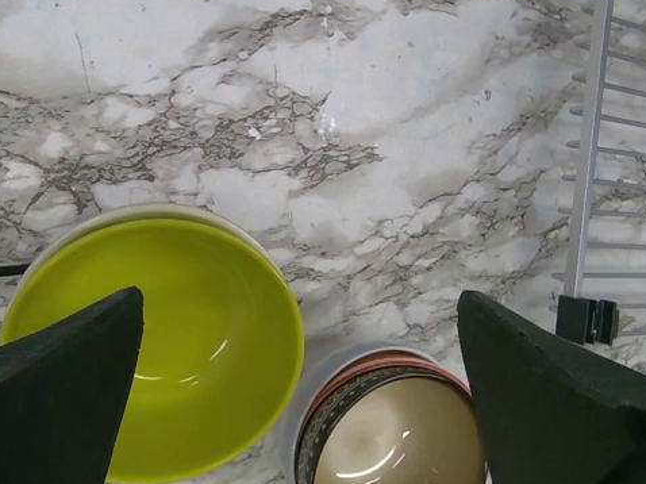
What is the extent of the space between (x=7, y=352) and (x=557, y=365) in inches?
3.91

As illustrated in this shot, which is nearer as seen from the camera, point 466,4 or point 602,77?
point 602,77

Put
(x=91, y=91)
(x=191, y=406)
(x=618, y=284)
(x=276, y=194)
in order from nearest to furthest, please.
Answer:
(x=191, y=406) < (x=91, y=91) < (x=276, y=194) < (x=618, y=284)

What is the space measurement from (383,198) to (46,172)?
0.209 metres

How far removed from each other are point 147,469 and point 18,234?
0.147 m

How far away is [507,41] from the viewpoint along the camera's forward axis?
1.310ft

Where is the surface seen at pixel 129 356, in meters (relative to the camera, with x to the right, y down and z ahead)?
(-0.051, 0.030, 0.138)

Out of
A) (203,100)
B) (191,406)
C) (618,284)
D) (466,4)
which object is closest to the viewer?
(191,406)

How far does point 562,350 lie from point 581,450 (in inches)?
0.92

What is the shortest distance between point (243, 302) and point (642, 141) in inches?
16.23

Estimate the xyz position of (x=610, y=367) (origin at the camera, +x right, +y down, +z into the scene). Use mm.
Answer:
(49, 21, 91)

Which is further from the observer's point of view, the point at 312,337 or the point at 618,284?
the point at 618,284

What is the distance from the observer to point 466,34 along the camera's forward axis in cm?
38.4

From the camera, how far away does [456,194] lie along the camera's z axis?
393mm

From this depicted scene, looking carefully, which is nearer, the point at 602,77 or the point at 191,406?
the point at 191,406

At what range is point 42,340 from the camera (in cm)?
10.5

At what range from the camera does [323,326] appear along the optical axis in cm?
36.0

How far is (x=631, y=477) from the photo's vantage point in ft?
0.218

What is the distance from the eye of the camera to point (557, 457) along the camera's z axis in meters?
0.087

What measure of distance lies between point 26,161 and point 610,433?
294 mm

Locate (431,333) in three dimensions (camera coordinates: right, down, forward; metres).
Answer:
(0.081, 0.068, 0.397)

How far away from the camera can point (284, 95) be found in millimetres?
333

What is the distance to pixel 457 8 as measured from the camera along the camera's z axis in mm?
378
